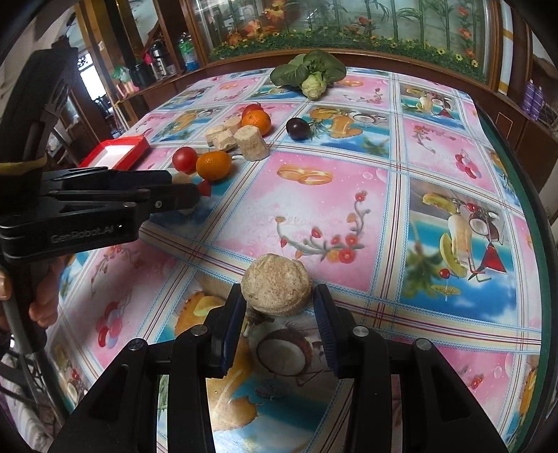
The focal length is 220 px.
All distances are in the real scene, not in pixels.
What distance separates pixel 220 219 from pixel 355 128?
0.199m

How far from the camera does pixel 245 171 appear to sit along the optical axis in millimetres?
216

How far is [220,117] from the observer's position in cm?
32.8

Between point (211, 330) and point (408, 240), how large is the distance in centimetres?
14.3

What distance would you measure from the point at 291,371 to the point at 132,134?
54.6cm

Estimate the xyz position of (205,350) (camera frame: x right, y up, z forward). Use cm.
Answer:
(-2.8, -4.7, 6.9)

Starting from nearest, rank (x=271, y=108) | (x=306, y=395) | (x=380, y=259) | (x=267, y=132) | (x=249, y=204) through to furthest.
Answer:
(x=306, y=395)
(x=380, y=259)
(x=249, y=204)
(x=267, y=132)
(x=271, y=108)

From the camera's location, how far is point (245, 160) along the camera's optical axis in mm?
229

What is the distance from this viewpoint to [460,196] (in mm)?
156

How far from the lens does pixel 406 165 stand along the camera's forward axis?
0.189 m

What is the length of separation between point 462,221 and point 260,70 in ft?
1.773

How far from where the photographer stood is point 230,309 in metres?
0.096

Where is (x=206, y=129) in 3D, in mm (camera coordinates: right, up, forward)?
(-115, 156, 308)

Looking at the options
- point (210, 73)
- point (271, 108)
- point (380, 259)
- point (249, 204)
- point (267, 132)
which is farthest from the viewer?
point (210, 73)

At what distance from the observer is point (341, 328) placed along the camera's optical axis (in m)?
0.076

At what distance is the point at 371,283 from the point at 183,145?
304 millimetres

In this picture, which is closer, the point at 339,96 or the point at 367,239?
the point at 367,239

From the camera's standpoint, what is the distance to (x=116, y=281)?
0.160 meters

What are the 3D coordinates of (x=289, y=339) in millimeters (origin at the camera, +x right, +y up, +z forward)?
(6, -67, 116)

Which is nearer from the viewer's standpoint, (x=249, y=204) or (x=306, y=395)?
(x=306, y=395)

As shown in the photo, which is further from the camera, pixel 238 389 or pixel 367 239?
pixel 367 239

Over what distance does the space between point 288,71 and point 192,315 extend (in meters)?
0.401

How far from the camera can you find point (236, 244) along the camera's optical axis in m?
0.164
